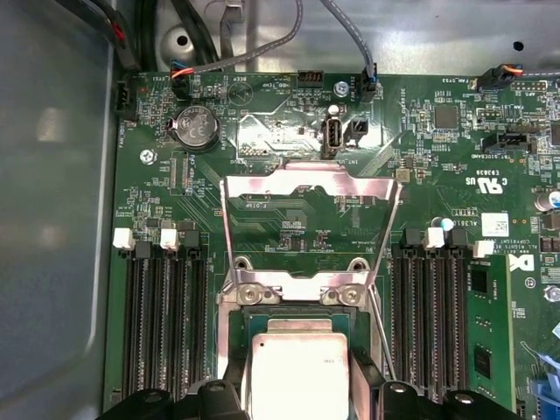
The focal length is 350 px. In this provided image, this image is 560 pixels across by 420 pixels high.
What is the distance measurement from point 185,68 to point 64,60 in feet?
0.154

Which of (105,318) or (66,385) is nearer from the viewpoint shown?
(66,385)

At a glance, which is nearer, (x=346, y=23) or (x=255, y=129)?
(x=346, y=23)

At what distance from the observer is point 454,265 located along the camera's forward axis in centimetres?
15.8

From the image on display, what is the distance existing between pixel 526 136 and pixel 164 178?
171 mm

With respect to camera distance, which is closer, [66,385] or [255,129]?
[66,385]

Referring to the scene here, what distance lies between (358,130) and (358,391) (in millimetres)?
112

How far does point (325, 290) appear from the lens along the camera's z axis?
0.517 ft

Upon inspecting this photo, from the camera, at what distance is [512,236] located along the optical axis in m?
0.165

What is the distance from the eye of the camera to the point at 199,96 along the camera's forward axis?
6.76 inches

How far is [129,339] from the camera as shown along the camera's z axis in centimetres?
15.9

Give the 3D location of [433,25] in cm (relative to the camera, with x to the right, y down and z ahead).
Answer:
(8.5, -10.4, 19.0)

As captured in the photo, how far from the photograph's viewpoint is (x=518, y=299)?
0.163 m

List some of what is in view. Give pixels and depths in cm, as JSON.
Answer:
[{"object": "cpu cover", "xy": [308, 178], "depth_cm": 16.5}, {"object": "thin locking lever", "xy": [378, 325], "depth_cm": 15.9}]

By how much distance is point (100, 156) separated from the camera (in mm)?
160

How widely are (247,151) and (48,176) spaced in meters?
0.083

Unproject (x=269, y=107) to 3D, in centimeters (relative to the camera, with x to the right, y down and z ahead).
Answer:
(-0.5, -5.3, 17.1)

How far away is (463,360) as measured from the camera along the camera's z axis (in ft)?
0.509
